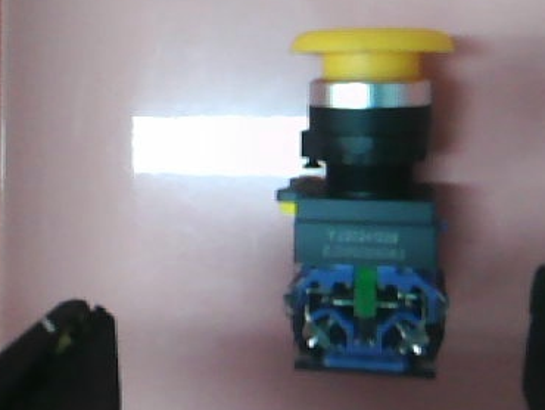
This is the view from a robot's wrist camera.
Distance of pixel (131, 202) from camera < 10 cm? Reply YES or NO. NO
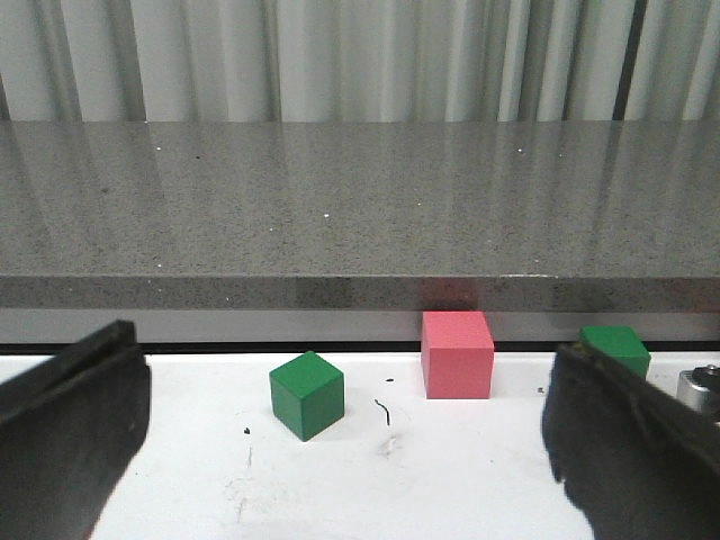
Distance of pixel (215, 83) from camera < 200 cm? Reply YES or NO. YES
